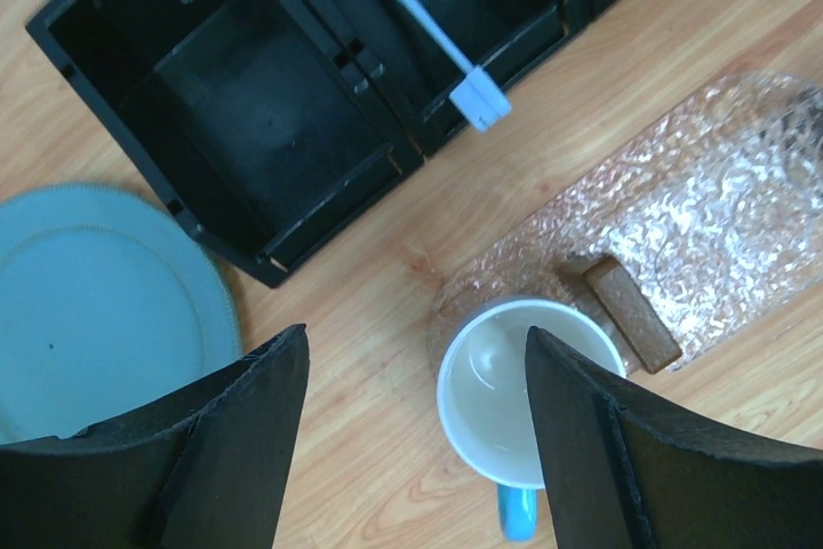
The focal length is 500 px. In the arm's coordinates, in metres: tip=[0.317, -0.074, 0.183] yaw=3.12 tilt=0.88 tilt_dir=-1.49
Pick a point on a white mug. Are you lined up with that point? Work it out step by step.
White mug: at (484, 400)
Where the gripper would land, going straight down: (447, 303)
Gap right in the picture ≈ 0.024 m
Gap up in the picture ≈ -0.049 m
Picture right, in the arm's axes = (cos(yaw), sin(yaw)) = (cos(3.12), sin(3.12)) = (-1.000, 0.022)
Picture up, in the arm's axes = (-sin(yaw), cos(yaw)) = (-0.022, -1.000)
Move = gap right · picture right + gap up · picture up = 0.024 · (-1.000, 0.022) + (-0.049) · (-0.022, -1.000) = (-0.023, 0.050) m
Target = tip + move = (0.317, -0.074) + (-0.023, 0.050) = (0.294, -0.024) m
Length of the move = √((-0.023)² + 0.050²) = 0.055 m
Lined up (within 0.02 m)? 0.055 ≥ 0.02, so no
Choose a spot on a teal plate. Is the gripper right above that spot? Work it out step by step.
Teal plate: at (82, 315)
Where the gripper would land, going straight down: (447, 303)
Gap right in the picture ≈ -0.248 m
Gap up in the picture ≈ -0.013 m
Picture right, in the arm's axes = (cos(yaw), sin(yaw)) = (cos(3.12), sin(3.12)) = (-1.000, 0.022)
Picture up, in the arm's axes = (-sin(yaw), cos(yaw)) = (-0.022, -1.000)
Move = gap right · picture right + gap up · picture up = -0.248 · (-1.000, 0.022) + (-0.013) · (-0.022, -1.000) = (0.248, 0.008) m
Target = tip + move = (0.317, -0.074) + (0.248, 0.008) = (0.565, -0.066) m
Length of the move = √(0.248² + 0.008²) = 0.248 m
Lined up (within 0.02 m)? 0.248 ≥ 0.02, so no
